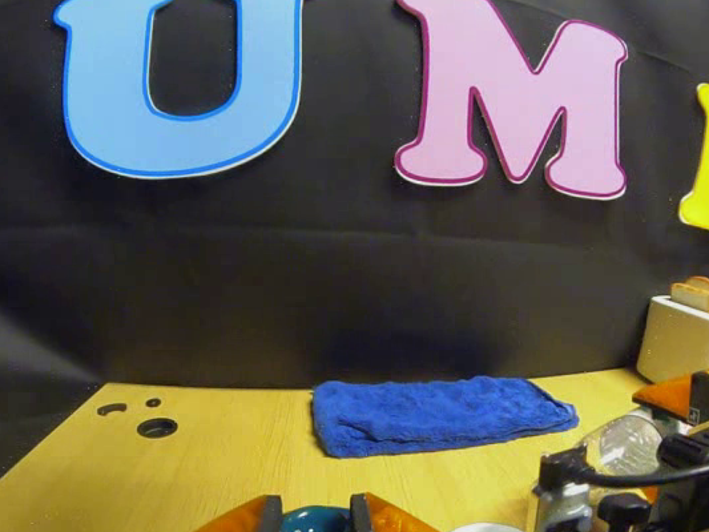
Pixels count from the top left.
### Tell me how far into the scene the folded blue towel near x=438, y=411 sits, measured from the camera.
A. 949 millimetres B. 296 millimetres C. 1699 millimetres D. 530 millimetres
D.

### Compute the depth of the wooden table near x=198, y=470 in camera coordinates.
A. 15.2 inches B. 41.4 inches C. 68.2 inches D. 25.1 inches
A.

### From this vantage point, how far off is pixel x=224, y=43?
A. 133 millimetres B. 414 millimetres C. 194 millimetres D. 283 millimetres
B.

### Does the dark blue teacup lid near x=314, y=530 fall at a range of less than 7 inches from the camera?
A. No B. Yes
B.

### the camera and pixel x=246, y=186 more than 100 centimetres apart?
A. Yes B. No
B.

